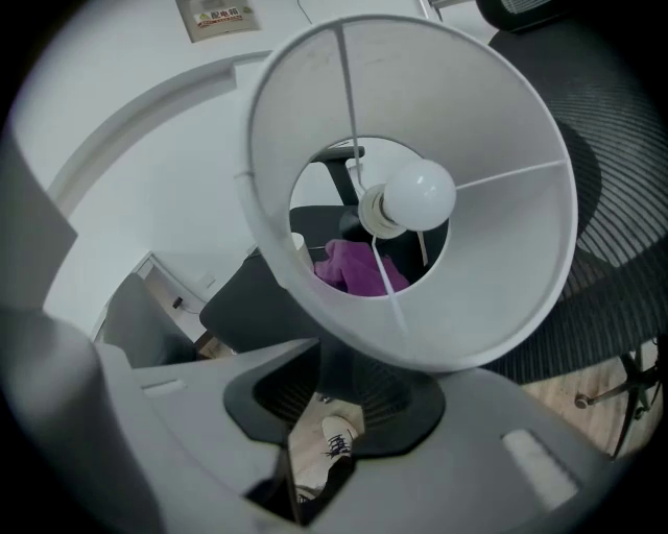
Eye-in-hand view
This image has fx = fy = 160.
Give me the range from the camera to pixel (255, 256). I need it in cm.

approximately 43.9 centimeters

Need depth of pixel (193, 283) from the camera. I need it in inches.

approximately 31.7 inches

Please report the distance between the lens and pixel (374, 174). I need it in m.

approximately 1.204 meters

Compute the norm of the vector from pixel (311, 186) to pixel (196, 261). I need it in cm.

approximately 93.3 centimeters

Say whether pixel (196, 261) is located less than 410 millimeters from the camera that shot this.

no

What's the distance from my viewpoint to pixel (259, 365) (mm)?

approximately 64 millimeters

